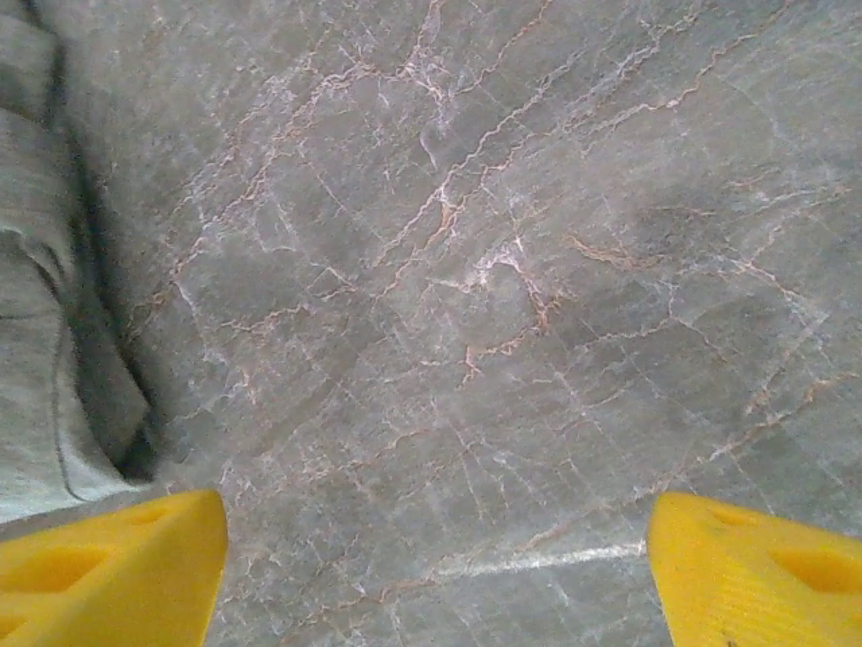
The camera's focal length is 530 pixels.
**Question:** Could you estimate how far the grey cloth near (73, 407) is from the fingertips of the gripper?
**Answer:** 0.205 m

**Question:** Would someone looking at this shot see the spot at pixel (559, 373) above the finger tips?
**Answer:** yes

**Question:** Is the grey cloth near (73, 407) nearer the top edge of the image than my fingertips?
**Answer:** yes

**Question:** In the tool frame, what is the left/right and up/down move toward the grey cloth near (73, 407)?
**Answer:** left: 0.157 m and down: 0.060 m

